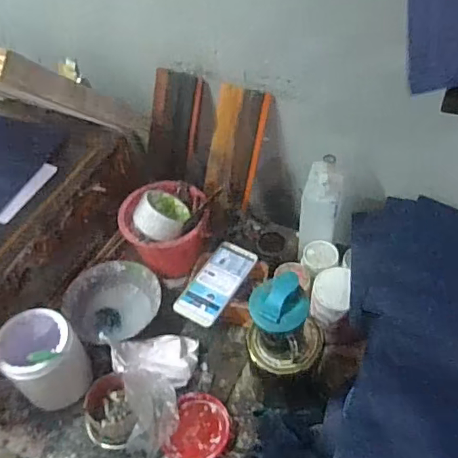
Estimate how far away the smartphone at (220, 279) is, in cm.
85.2
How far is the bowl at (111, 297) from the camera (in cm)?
84.5
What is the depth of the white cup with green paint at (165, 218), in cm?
84.6
